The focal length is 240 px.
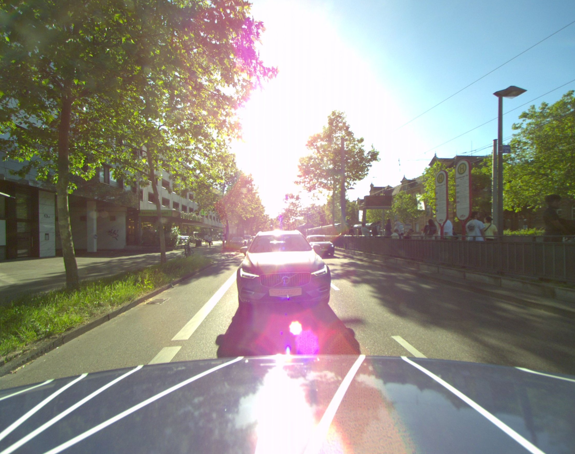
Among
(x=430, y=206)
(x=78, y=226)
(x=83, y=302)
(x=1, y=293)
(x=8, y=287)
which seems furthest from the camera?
(x=430, y=206)

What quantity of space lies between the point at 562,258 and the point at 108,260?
19383mm

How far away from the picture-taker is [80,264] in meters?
12.7

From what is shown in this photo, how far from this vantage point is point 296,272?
4.51 metres

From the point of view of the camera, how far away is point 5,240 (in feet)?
41.5

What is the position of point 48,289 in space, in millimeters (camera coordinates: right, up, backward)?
(-7323, -1928, -7035)

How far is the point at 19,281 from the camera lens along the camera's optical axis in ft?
26.8

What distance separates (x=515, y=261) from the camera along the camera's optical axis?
533 centimetres

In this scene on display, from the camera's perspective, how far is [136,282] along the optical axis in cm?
687

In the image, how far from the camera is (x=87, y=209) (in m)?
19.0

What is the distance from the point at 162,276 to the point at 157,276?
0.80 feet

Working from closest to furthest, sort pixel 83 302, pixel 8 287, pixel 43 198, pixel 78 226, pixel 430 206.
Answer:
pixel 83 302 < pixel 8 287 < pixel 43 198 < pixel 78 226 < pixel 430 206

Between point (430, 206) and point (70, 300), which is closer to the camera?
point (70, 300)

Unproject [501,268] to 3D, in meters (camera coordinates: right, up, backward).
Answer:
(5.04, -0.98, -5.63)

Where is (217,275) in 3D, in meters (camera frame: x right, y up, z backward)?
(-2.99, -2.08, -9.99)

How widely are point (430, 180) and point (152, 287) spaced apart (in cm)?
2603

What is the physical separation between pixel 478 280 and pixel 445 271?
48.6 inches

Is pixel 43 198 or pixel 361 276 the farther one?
pixel 43 198

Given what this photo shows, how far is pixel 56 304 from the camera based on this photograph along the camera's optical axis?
452 centimetres

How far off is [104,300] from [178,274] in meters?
3.22

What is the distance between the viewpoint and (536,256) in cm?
493

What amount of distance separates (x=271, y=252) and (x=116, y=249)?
22.3 metres

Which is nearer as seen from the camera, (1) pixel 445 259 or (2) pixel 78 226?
(1) pixel 445 259
